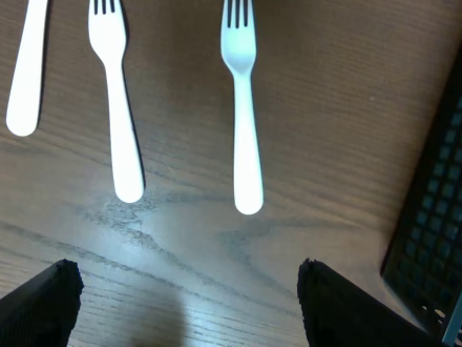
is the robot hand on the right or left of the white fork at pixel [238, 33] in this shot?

left

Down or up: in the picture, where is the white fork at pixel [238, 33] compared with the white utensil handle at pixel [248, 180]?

up

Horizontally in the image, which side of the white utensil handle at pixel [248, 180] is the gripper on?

left

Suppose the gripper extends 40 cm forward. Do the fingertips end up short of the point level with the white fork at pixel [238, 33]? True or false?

false

